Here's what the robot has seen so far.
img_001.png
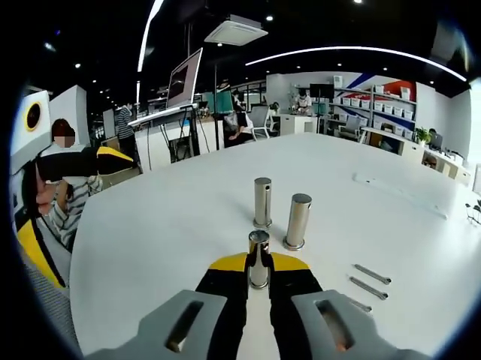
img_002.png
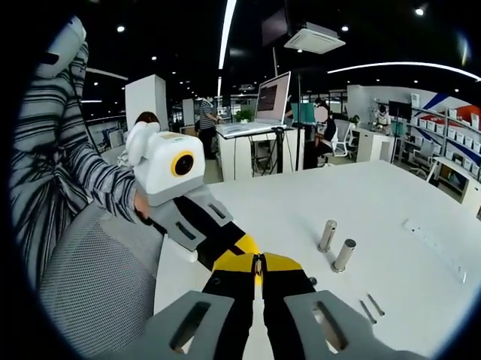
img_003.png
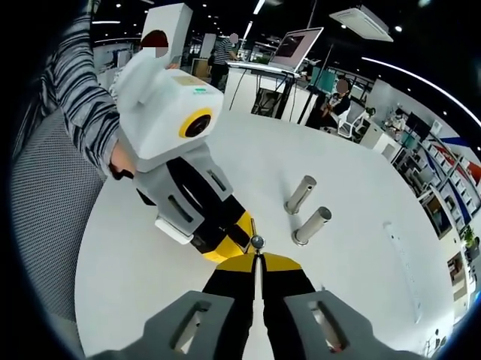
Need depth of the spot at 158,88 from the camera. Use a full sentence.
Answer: The image puts the spot at 158,88 at a depth of 7.1 centimetres.
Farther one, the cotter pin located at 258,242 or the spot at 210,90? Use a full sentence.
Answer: Looking at the cotter pin located at 258,242 and the spot at 210,90, the one further back is the cotter pin located at 258,242.
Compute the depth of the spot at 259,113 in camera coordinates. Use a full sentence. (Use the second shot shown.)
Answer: The range from the camera to the spot at 259,113 is 81.8 centimetres.
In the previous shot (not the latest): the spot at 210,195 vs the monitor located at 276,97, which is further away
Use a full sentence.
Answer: Out of the spot at 210,195 and the monitor located at 276,97, the one further from the camera is the monitor located at 276,97.
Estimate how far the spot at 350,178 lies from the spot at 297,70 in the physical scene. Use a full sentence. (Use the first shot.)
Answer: As the crow flies, the spot at 297,70 to the spot at 350,178 is 583.5 centimetres.
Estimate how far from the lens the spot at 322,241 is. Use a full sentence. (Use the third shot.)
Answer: The range from the camera to the spot at 322,241 is 21.4 centimetres.
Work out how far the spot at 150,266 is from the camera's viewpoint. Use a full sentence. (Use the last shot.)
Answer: The z-distance from the camera to the spot at 150,266 is 13.4 centimetres.
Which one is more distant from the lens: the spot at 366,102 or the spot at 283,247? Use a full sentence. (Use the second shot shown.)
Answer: For the spot at 366,102 versus the spot at 283,247, the deeper object is the spot at 366,102.
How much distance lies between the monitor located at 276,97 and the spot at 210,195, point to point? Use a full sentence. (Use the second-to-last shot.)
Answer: Measured in 3D, the distance from the monitor located at 276,97 to the spot at 210,195 is 62.9 centimetres.
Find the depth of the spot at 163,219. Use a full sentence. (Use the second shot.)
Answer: Seen from the camera, the spot at 163,219 lies at a depth of 14.0 centimetres.
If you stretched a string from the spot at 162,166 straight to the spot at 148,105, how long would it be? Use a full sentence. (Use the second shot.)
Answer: The direct distance between the spot at 162,166 and the spot at 148,105 works out to 372.0 centimetres.
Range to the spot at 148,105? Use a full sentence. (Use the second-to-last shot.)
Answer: The spot at 148,105 has a depth from the camera of 264.9 centimetres.
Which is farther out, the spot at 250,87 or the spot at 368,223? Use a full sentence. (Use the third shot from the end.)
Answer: Given the spot at 250,87 and the spot at 368,223, the farther one from the lens is the spot at 250,87.
